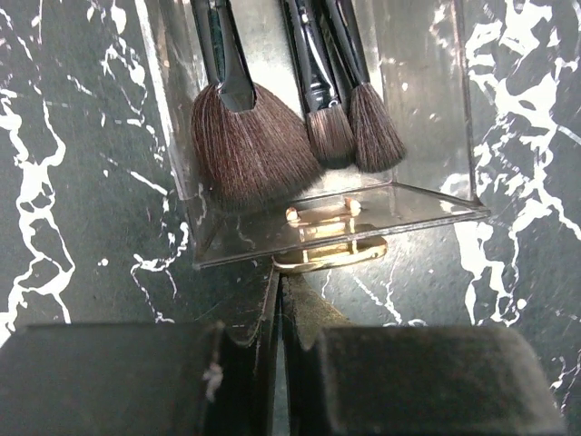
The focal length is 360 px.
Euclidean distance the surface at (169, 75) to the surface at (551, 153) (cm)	17.2
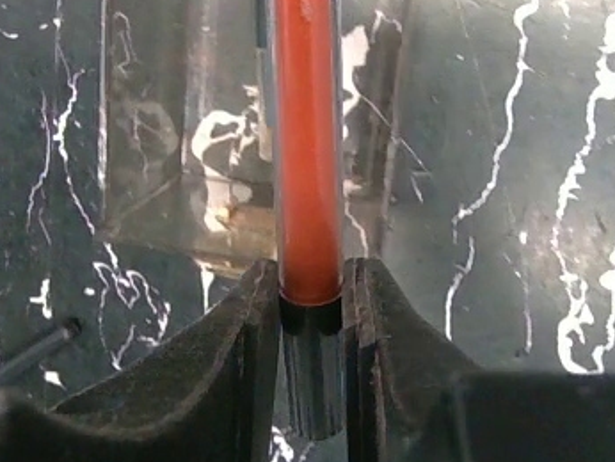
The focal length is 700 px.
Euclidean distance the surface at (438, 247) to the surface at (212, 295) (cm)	8.7
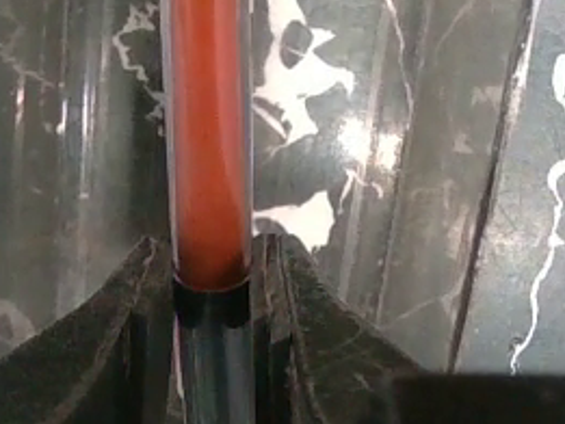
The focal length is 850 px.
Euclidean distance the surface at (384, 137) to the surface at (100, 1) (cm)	6.7
